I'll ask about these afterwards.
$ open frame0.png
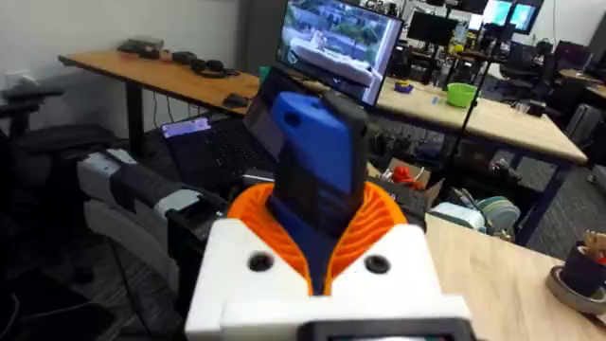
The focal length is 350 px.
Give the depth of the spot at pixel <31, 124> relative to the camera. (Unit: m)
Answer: Around 1.94 m
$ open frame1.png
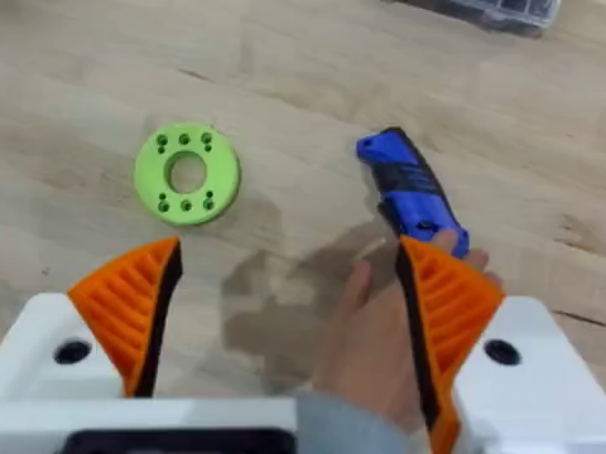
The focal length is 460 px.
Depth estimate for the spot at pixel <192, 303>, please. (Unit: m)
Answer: Around 0.41 m
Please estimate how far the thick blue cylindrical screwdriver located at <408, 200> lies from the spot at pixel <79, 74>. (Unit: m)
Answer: Around 0.29 m
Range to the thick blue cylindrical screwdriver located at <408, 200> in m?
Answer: Around 0.36 m
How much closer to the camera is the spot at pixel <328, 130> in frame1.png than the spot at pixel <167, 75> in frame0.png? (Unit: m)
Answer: 1.45 m
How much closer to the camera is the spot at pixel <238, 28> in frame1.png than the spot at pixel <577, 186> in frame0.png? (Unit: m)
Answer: 3.10 m
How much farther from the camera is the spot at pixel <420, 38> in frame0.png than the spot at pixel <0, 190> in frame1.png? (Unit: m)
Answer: 4.53 m
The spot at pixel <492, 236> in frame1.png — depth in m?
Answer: Around 0.43 m
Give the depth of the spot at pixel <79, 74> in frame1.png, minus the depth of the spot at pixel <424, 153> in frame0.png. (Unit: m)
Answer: -2.57 m
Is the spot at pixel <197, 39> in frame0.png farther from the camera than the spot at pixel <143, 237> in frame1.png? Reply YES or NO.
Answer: YES
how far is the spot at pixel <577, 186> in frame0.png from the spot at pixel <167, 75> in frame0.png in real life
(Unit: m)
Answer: Around 3.90 m
